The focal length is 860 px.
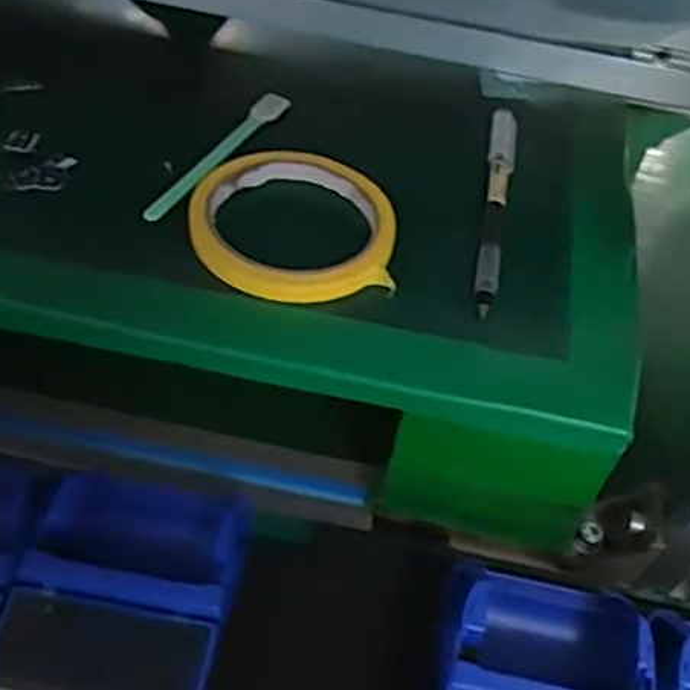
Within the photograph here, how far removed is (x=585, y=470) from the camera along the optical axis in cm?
35.9

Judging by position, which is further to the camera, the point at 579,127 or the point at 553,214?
the point at 579,127

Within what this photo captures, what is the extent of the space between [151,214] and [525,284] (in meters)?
0.169

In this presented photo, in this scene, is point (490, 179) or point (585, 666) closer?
point (585, 666)

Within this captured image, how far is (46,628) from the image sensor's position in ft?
1.015

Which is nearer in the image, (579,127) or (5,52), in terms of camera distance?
(579,127)

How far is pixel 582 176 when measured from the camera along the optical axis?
1.426 ft

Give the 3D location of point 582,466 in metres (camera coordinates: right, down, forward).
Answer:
(0.099, 0.051, 0.356)

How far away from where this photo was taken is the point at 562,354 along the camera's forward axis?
1.186 ft

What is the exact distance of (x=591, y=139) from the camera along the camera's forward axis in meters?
0.453

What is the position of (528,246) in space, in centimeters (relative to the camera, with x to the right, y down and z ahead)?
(8.4, -4.5, 39.4)

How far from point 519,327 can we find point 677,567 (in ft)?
0.437

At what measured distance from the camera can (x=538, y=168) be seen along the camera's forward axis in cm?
43.1

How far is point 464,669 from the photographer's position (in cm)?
30.9

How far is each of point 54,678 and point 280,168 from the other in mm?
236

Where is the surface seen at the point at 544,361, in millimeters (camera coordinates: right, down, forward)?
(84, 7, 360)

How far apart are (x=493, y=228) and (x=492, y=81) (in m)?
0.068

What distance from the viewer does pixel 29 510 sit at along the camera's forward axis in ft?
1.104

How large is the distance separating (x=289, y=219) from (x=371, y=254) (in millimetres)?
55

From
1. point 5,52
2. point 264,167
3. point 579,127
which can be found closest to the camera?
point 264,167

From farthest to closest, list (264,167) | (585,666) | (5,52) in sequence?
(5,52)
(264,167)
(585,666)

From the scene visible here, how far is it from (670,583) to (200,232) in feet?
0.874

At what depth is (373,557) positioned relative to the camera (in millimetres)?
389
